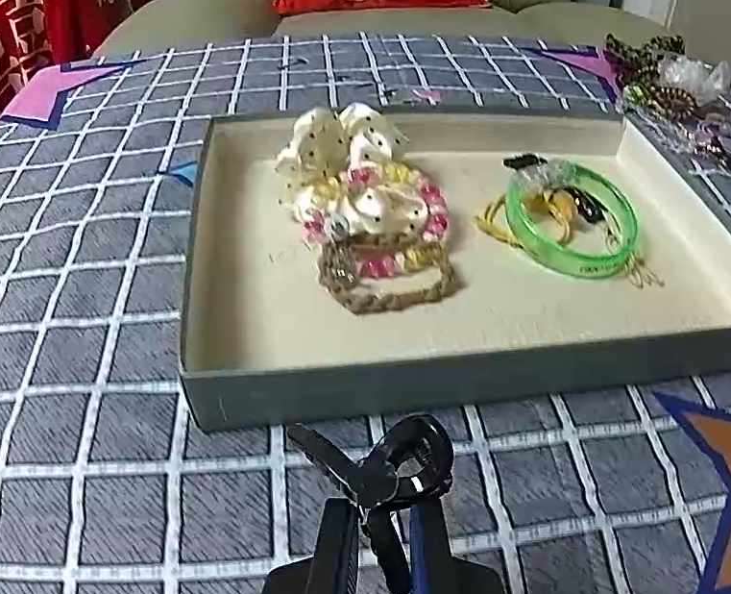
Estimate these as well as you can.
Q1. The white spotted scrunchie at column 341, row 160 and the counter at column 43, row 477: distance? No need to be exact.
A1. 22 centimetres

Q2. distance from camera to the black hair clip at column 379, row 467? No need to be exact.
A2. 12 centimetres

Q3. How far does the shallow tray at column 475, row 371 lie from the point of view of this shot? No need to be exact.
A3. 22 centimetres

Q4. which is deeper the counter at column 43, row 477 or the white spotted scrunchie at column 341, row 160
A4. the white spotted scrunchie

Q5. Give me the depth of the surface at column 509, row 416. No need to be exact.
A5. 23 centimetres

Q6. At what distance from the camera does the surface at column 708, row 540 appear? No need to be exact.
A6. 19 centimetres

